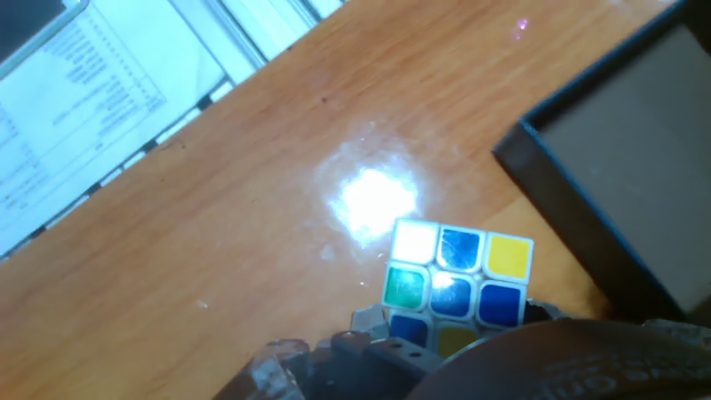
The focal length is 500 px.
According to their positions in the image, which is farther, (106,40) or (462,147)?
(106,40)

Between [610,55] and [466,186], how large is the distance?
106mm

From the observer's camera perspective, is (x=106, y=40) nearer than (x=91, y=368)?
No

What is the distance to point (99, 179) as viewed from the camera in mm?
324

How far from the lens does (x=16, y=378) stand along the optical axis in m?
0.31

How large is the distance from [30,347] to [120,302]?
6.3 cm

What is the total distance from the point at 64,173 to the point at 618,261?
0.33 m

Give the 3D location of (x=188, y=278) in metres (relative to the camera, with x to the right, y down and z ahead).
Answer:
(-0.108, 0.046, 0.312)

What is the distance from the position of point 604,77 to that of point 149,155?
0.29 meters

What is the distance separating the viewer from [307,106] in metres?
0.32

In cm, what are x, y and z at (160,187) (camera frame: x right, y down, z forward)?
(-12.9, -1.0, 32.1)

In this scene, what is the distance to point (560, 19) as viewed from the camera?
0.32m

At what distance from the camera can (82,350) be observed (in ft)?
1.02

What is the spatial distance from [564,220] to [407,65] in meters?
0.14

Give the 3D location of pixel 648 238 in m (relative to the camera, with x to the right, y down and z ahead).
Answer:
(0.168, 0.021, 0.297)

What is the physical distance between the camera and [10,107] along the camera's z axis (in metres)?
0.33

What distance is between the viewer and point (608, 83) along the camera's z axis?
1.014 feet

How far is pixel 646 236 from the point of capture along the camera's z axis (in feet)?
0.97

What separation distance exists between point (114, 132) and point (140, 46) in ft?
0.20

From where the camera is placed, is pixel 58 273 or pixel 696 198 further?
pixel 58 273

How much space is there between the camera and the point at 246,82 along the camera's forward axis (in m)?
0.33
